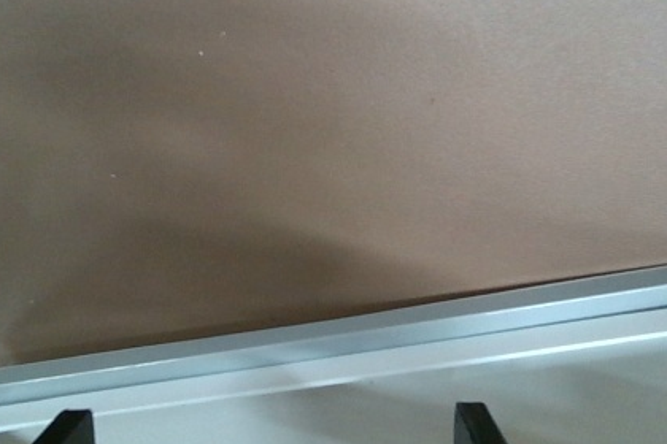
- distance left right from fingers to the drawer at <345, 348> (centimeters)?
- 1.9 centimeters to the right
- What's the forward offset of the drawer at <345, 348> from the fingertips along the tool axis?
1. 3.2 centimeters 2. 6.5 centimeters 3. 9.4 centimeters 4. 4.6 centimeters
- 1. 3.2 centimeters
